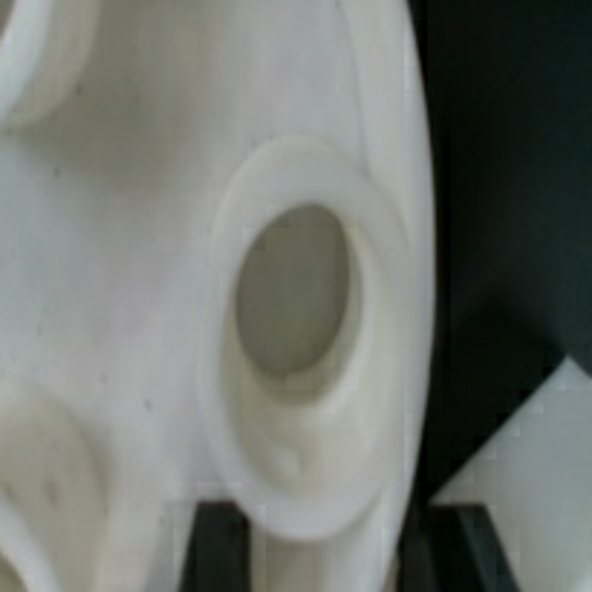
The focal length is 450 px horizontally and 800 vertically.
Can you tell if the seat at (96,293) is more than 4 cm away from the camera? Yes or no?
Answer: yes
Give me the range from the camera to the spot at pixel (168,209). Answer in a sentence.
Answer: The camera is separated from the spot at pixel (168,209) by 7.4 cm.
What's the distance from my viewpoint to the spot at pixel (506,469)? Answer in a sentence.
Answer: In this image, the depth of the spot at pixel (506,469) is roughly 10.0 cm.
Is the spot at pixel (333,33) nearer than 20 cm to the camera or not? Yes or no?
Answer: yes
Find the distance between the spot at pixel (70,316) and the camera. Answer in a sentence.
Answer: From where the picture was taken, the spot at pixel (70,316) is about 7.6 cm away.
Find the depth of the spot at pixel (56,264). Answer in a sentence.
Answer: In camera coordinates, the spot at pixel (56,264) has a depth of 7.4 cm.
